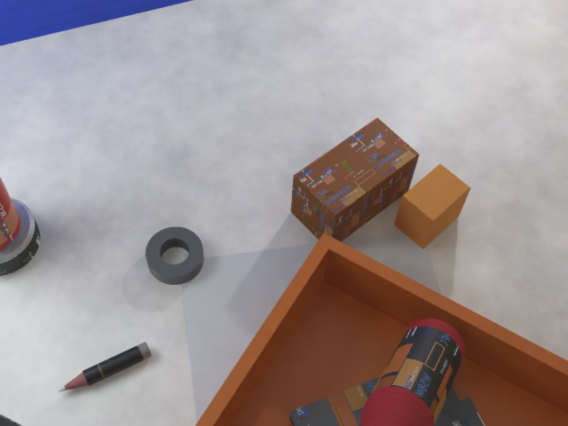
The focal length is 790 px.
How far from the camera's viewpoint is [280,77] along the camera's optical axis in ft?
3.32

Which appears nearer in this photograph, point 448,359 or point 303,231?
point 448,359

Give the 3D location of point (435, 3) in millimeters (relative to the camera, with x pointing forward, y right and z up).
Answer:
(1092, 210, 291)

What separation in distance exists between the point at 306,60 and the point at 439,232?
0.30 m

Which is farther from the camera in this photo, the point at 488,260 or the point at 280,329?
the point at 488,260

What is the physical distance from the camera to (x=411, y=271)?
2.851 feet

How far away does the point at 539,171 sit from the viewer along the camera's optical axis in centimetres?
94.7

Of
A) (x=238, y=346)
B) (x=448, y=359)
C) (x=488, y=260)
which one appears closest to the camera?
(x=448, y=359)

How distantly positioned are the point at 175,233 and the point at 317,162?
173mm

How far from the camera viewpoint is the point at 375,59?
103.3 centimetres

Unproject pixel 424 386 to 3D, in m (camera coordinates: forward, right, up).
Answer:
(0.681, 0.122, -0.150)

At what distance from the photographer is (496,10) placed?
1.09 m

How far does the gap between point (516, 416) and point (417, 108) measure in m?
0.40

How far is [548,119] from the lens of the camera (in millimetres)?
990

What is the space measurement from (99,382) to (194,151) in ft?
0.98

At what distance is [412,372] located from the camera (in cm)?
69.1

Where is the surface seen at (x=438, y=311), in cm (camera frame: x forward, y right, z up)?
(77.1, 15.2, -9.7)

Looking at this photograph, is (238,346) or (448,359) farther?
(238,346)

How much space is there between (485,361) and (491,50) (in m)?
0.45

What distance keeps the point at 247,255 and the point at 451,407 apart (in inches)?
10.63

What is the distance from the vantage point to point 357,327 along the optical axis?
2.717 feet

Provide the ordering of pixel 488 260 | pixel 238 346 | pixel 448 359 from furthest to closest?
pixel 488 260
pixel 238 346
pixel 448 359

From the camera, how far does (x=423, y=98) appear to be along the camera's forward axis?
1.00m
